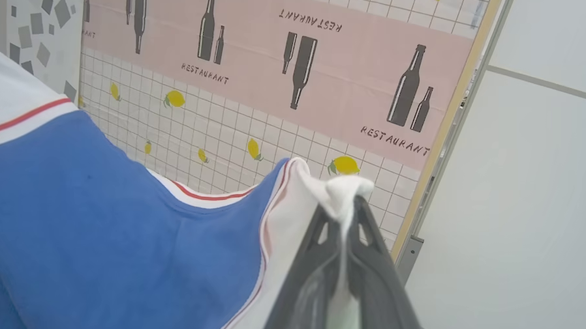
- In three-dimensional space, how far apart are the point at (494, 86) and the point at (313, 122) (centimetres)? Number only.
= 48.3
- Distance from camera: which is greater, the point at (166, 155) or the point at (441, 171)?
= point at (166, 155)
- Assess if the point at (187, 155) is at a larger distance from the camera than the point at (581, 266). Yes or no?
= Yes.
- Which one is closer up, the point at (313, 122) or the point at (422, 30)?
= point at (422, 30)
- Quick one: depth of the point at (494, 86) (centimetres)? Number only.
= 79.0
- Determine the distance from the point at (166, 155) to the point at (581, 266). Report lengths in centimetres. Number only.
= 128.0
